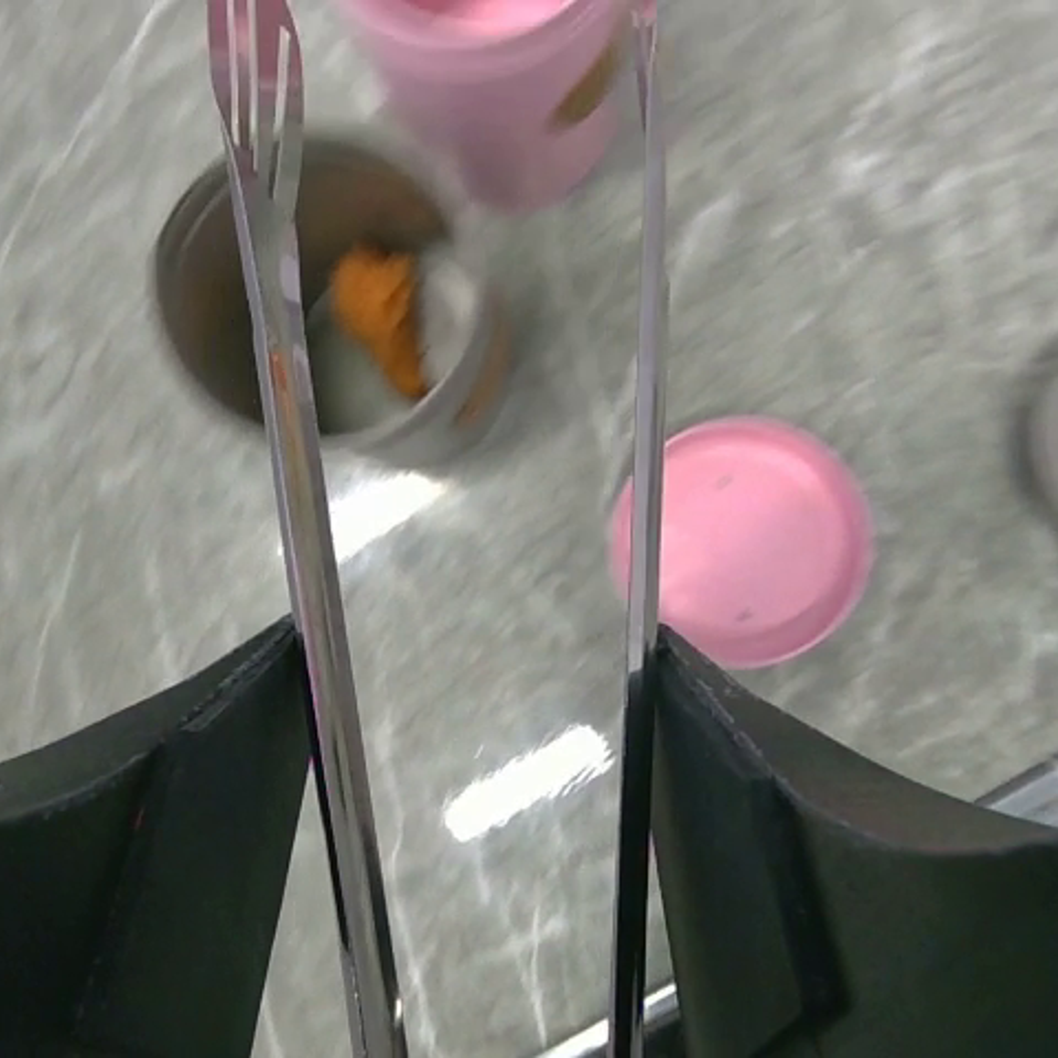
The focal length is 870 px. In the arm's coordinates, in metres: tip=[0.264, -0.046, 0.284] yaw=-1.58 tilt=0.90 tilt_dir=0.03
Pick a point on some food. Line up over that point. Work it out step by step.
Food: at (371, 281)
Where the gripper would land: (534, 579)
Gap right in the picture ≈ -0.071 m
Gap up in the picture ≈ 0.132 m
Picture right, in the arm's axes = (cos(yaw), sin(yaw)) = (cos(-1.58), sin(-1.58)) = (-0.009, -1.000)
Picture up, in the arm's axes = (-sin(yaw), cos(yaw)) = (1.000, -0.009)
Move = gap right * picture right + gap up * picture up = -0.071 * (-0.009, -1.000) + 0.132 * (1.000, -0.009) = (0.133, 0.070) m
New position = tip + move = (0.264, -0.046) + (0.133, 0.070) = (0.397, 0.024) m
Distance to move = sqrt(0.133^2 + 0.070^2) = 0.150 m
Already lined up (within 0.02 m)? 0.150 >= 0.02, so no
